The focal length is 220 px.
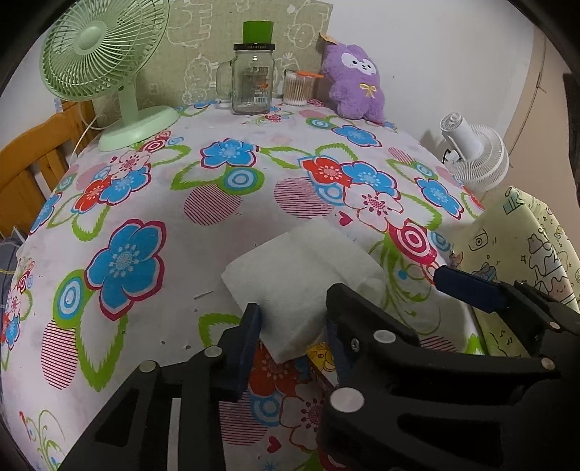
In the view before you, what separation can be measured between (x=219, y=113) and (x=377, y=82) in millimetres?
346

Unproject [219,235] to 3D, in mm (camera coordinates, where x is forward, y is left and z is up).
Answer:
(169, 58, 14)

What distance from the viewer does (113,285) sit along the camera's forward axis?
0.130 meters

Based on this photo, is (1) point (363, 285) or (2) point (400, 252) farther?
(2) point (400, 252)

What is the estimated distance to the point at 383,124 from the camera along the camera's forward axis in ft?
1.355

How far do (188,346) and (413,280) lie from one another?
172 millimetres

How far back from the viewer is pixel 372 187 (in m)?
0.235

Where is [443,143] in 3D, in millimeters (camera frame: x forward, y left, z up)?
(677, -620, 449)

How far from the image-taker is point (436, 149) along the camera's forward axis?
69.4cm

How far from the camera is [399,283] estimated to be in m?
0.162

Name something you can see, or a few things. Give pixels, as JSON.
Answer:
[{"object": "glass jar", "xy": [252, 81]}]

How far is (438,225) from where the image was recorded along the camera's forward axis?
21.4cm

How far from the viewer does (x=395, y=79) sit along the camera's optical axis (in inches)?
17.61

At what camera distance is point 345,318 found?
8.0 cm

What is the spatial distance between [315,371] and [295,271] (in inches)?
2.29

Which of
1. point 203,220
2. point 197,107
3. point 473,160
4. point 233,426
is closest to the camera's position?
point 233,426

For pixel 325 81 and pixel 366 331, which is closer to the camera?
pixel 366 331

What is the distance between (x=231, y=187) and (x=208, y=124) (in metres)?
0.201
